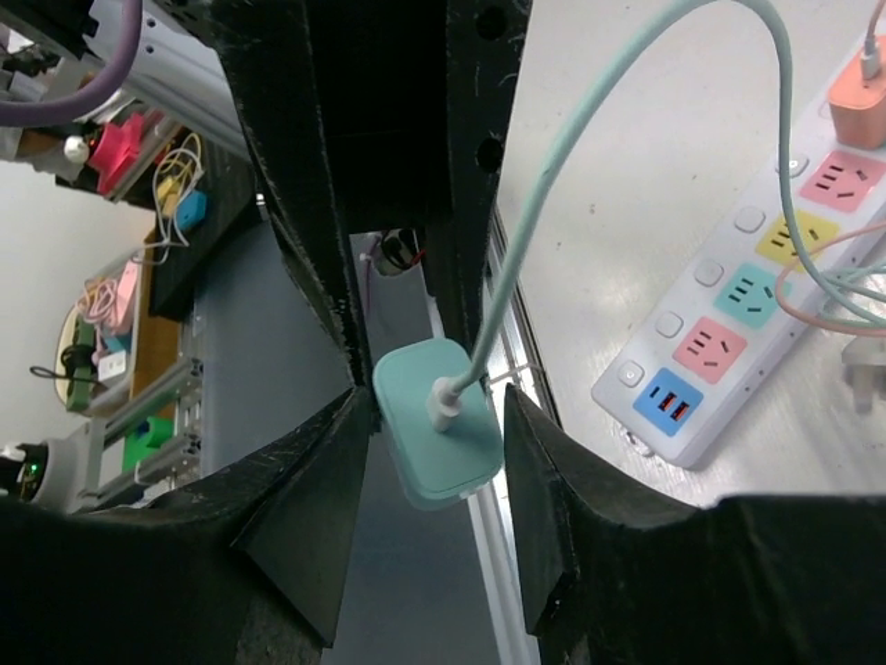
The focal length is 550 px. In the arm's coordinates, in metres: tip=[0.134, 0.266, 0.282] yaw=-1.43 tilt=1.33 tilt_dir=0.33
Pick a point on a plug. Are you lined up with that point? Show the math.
Plug: at (865, 352)
Where the gripper would land, going straight down: (434, 397)
Offset right in the picture ≈ 0.098 m
Offset up in the picture ≈ 0.063 m
Picture right, in the arm's axes = (cos(yaw), sin(yaw)) = (cos(-1.43), sin(-1.43)) = (0.140, -0.990)
Picture up, in the arm's axes = (-sin(yaw), cos(yaw)) = (0.990, 0.140)
Move = offset right × picture right + offset up × picture up = 0.098 × (0.140, -0.990) + 0.063 × (0.990, 0.140) = (0.076, -0.088) m
Goal = tip + move = (0.134, 0.266) + (0.076, -0.088) = (0.210, 0.178) m
Length of the move = √(0.076² + (-0.088)²) = 0.116 m
Lined up (within 0.02 m)? 0.116 ≥ 0.02, so no
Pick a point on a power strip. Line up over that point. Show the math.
Power strip: at (717, 333)
Where the gripper would land, going straight down: (434, 397)
Offset right in the picture ≈ 0.026 m
Offset up in the picture ≈ 0.091 m
Picture right, in the arm's axes = (cos(yaw), sin(yaw)) = (cos(-1.43), sin(-1.43)) = (0.140, -0.990)
Picture up, in the arm's axes = (-sin(yaw), cos(yaw)) = (0.990, 0.140)
Move = offset right × picture right + offset up × picture up = 0.026 × (0.140, -0.990) + 0.091 × (0.990, 0.140) = (0.094, -0.013) m
Goal = tip + move = (0.134, 0.266) + (0.094, -0.013) = (0.228, 0.253) m
Length of the move = √(0.094² + (-0.013)²) = 0.095 m
Lined up to begin with (within 0.02 m)? 0.095 ≥ 0.02, so no
